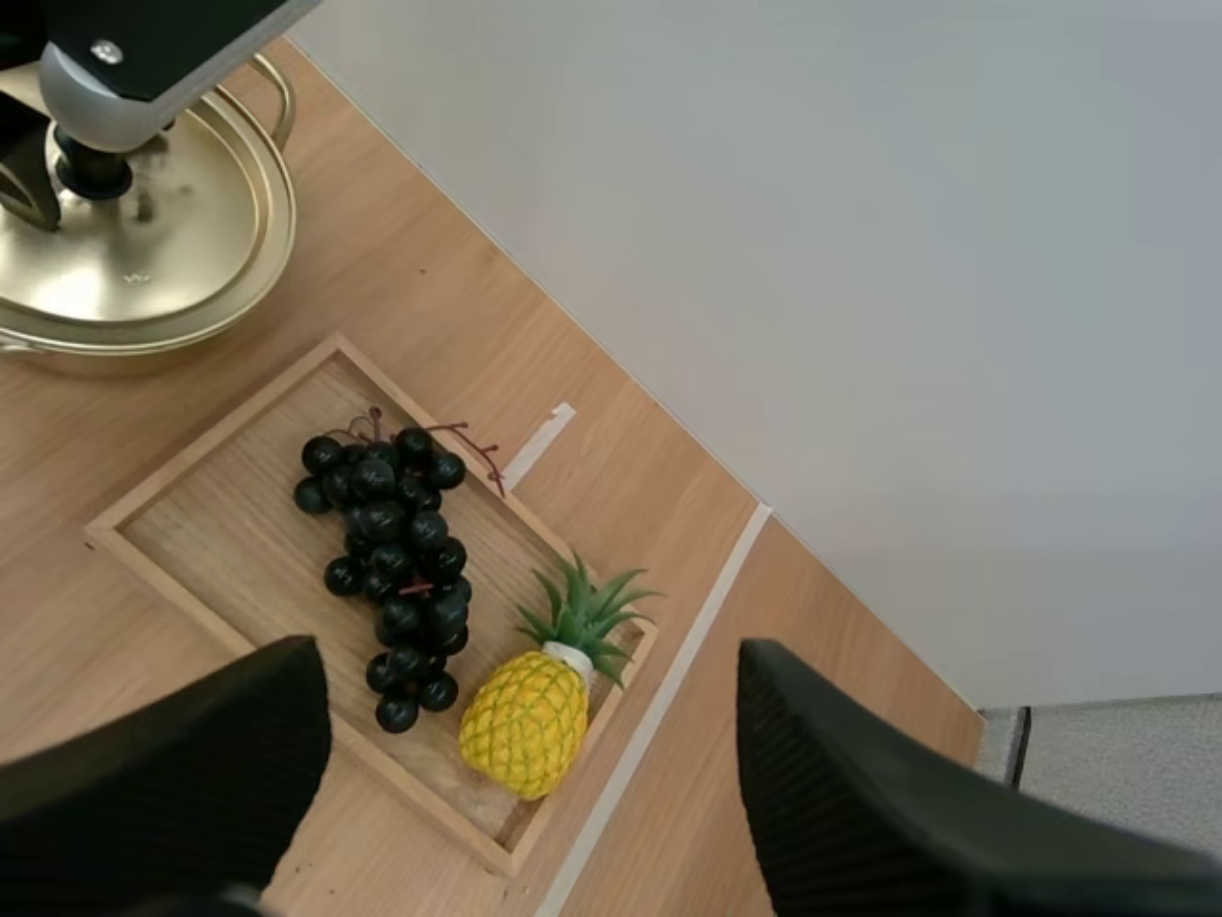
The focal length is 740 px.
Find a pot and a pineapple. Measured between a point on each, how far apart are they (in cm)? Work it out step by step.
Pot: pixel (149, 272), depth ≈ 33.0 cm
Pineapple: pixel (524, 725), depth ≈ 35.5 cm
Difference in the image plane ≈ 26.9 cm
Depth difference = 35.5 − 33.0 = 2.5 cm
Straight-line distance = √(difference in the image plane² + depth difference²) = √(26.9² + 2.5²) = 27.0 cm
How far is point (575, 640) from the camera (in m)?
0.389
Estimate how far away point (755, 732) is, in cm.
10.3
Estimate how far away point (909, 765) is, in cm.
7.4
